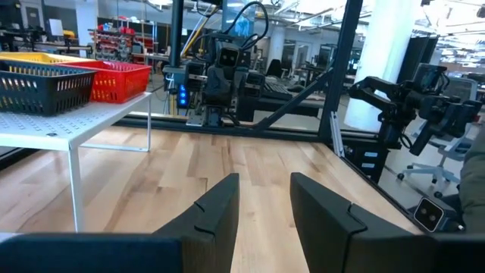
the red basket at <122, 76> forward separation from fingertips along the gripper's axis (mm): 305
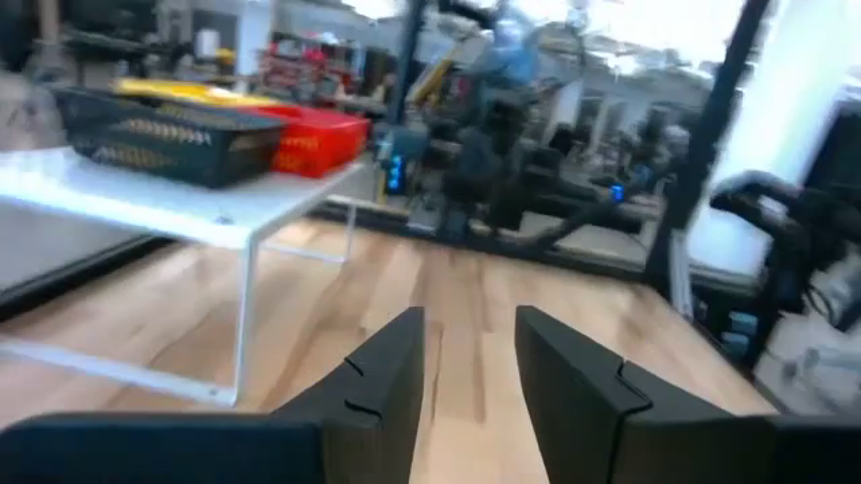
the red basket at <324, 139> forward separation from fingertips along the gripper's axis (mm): 335
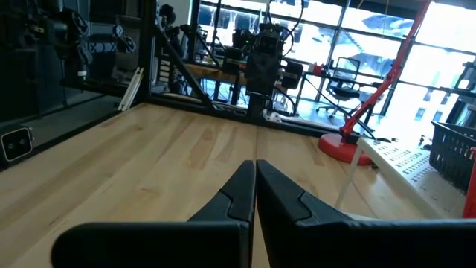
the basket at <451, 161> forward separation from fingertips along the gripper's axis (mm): 135
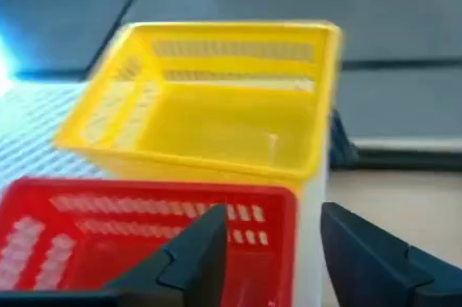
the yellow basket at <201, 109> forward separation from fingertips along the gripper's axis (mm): 180
